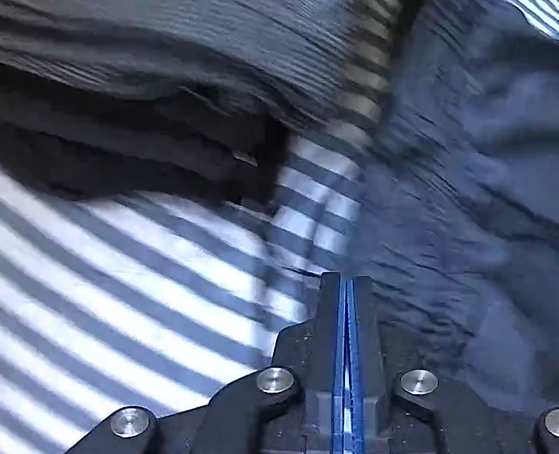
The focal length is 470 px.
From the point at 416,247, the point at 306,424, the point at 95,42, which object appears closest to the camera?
the point at 306,424

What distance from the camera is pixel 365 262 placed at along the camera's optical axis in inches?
9.82

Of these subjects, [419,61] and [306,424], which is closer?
[306,424]

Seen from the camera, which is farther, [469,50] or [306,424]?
[469,50]

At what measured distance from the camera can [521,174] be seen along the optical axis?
0.278 meters

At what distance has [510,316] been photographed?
26.1 centimetres

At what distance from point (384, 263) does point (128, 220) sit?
0.450 ft

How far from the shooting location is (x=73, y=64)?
174 mm

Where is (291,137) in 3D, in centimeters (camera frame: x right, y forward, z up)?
(0.7, 26.8, 5.2)

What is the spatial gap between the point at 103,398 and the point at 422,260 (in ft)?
0.605

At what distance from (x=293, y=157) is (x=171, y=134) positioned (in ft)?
0.253

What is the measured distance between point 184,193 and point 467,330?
177mm

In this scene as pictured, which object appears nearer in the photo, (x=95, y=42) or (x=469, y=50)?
(x=95, y=42)

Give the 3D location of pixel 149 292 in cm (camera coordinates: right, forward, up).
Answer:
(-6.5, 22.7, -3.3)

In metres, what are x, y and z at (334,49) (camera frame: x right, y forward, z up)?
(0.024, 0.196, 0.079)

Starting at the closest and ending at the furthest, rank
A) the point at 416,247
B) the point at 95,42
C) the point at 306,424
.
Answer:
1. the point at 306,424
2. the point at 95,42
3. the point at 416,247

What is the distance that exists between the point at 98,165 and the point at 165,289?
0.072 m

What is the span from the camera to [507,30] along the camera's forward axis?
31.3 cm

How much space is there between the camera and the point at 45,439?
0.619 ft

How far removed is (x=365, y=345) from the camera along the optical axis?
0.285 feet

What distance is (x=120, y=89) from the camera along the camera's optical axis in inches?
7.26

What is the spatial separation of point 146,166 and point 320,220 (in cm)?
9.8

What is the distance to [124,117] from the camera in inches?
8.31
